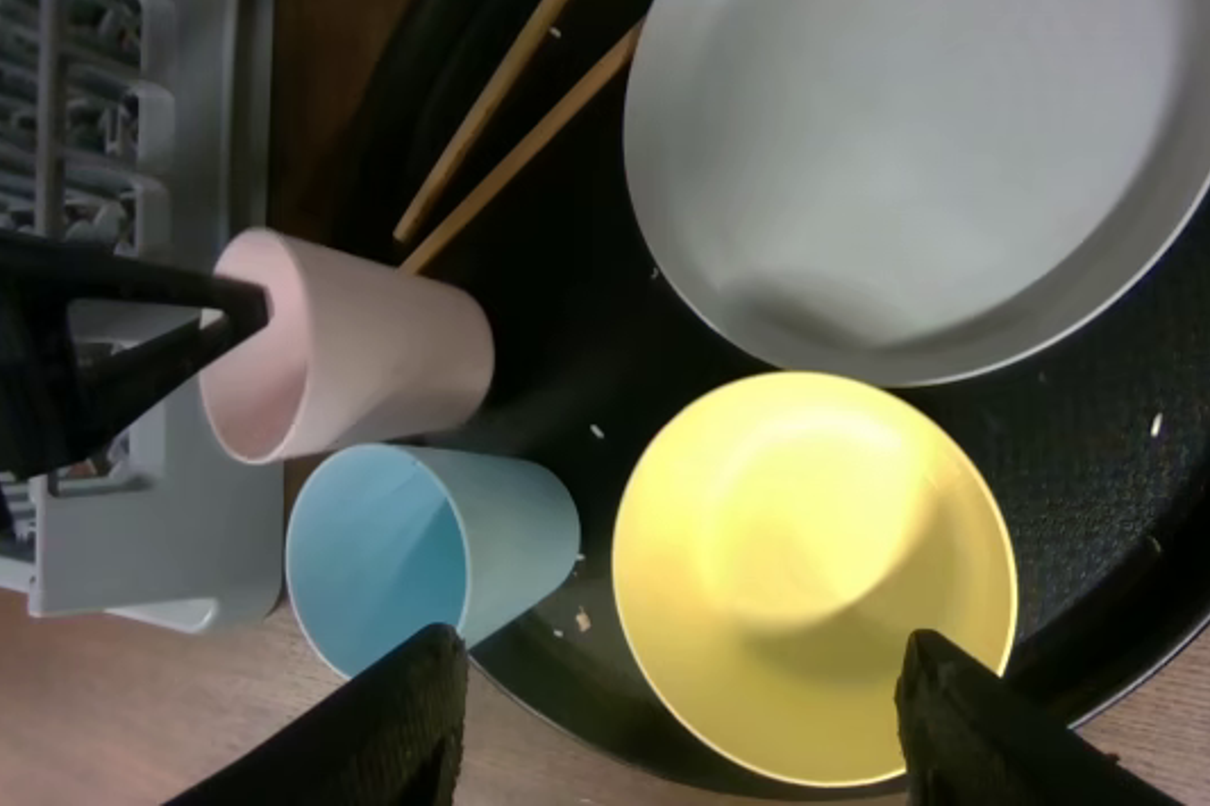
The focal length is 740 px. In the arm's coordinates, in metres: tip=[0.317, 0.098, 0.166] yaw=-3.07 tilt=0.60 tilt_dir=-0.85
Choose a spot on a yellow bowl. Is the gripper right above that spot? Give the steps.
Yellow bowl: at (811, 543)
Going straight down, the gripper lands at: (868, 515)
Offset right in the image ≈ -0.020 m
Offset up in the image ≈ -0.011 m
Image right, in the arm's axes = (cos(yaw), sin(yaw)) = (cos(-3.07), sin(-3.07)) = (-0.997, -0.072)
Image up, in the arm's axes = (-sin(yaw), cos(yaw)) = (0.072, -0.997)
Move = offset right * image right + offset up * image up = -0.020 * (-0.997, -0.072) + (-0.011) * (0.072, -0.997) = (0.019, 0.012) m
New position = tip + move = (0.317, 0.098) + (0.019, 0.012) = (0.336, 0.110) m
Distance to move = sqrt(0.019^2 + 0.012^2) = 0.022 m
Lined up (within 0.02 m)? 0.022 >= 0.02, so no
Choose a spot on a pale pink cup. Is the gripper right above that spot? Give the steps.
Pale pink cup: at (362, 371)
Going straight down, the gripper lands at: (868, 515)
Offset right in the image ≈ -0.152 m
Offset up in the image ≈ 0.048 m
Image right, in the arm's axes = (cos(yaw), sin(yaw)) = (cos(-3.07), sin(-3.07)) = (-0.997, -0.072)
Image up, in the arm's axes = (-sin(yaw), cos(yaw)) = (0.072, -0.997)
Move = offset right * image right + offset up * image up = -0.152 * (-0.997, -0.072) + 0.048 * (0.072, -0.997) = (0.155, -0.037) m
New position = tip + move = (0.317, 0.098) + (0.155, -0.037) = (0.472, 0.061) m
Distance to move = sqrt(0.155^2 + (-0.037)^2) = 0.159 m
Lined up (within 0.02 m)? 0.159 >= 0.02, so no
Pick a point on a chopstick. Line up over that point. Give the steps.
Chopstick: at (620, 53)
Going straight down, the gripper lands at: (868, 515)
Offset right in the image ≈ -0.094 m
Offset up in the image ≈ 0.177 m
Image right, in the arm's axes = (cos(yaw), sin(yaw)) = (cos(-3.07), sin(-3.07)) = (-0.997, -0.072)
Image up, in the arm's axes = (-sin(yaw), cos(yaw)) = (0.072, -0.997)
Move = offset right * image right + offset up * image up = -0.094 * (-0.997, -0.072) + 0.177 * (0.072, -0.997) = (0.106, -0.170) m
New position = tip + move = (0.317, 0.098) + (0.106, -0.170) = (0.423, -0.072) m
Distance to move = sqrt(0.106^2 + (-0.170)^2) = 0.200 m
Lined up before the move (within 0.02 m)? 0.200 >= 0.02, so no
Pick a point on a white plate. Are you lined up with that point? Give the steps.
White plate: at (922, 157)
Going straight down, the gripper lands at: (868, 515)
Offset right in the image ≈ 0.019 m
Offset up in the image ≈ 0.121 m
Image right, in the arm's axes = (cos(yaw), sin(yaw)) = (cos(-3.07), sin(-3.07)) = (-0.997, -0.072)
Image up, in the arm's axes = (-sin(yaw), cos(yaw)) = (0.072, -0.997)
Move = offset right * image right + offset up * image up = 0.019 * (-0.997, -0.072) + 0.121 * (0.072, -0.997) = (-0.010, -0.122) m
New position = tip + move = (0.317, 0.098) + (-0.010, -0.122) = (0.307, -0.024) m
Distance to move = sqrt((-0.010)^2 + (-0.122)^2) = 0.122 m
Lined up (within 0.02 m)? 0.122 >= 0.02, so no
